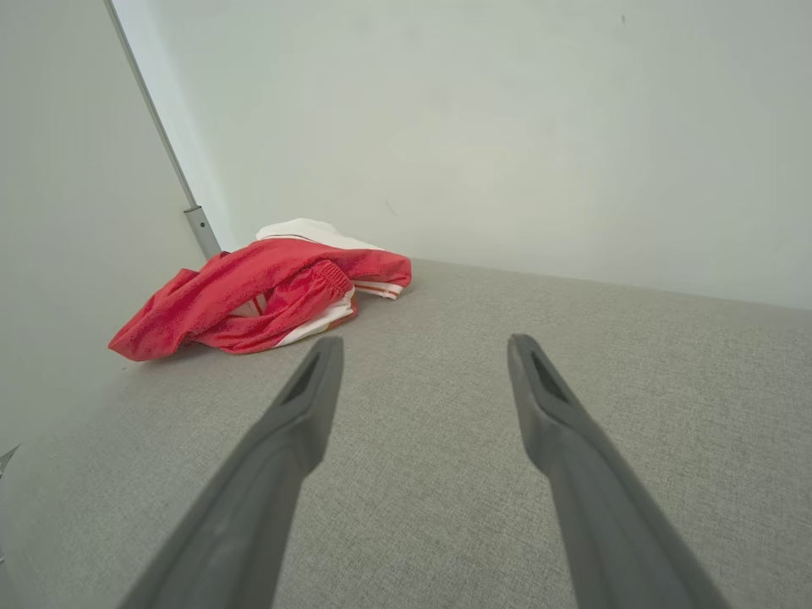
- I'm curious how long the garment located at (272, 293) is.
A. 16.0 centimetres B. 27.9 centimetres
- B
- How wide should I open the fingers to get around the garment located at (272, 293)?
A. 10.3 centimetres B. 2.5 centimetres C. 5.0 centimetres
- A
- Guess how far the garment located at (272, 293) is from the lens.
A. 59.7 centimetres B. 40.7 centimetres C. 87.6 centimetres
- B
